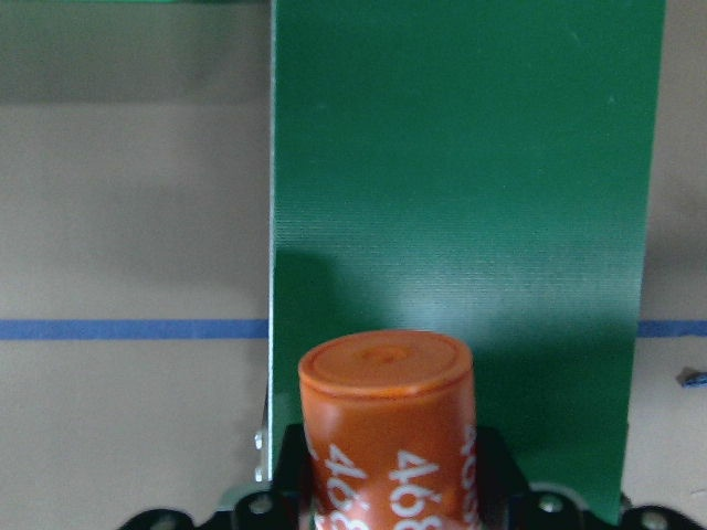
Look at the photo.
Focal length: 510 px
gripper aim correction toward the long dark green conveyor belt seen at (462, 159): 27 millimetres to the right; 94 millimetres up
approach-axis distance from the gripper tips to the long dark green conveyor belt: 40 millimetres
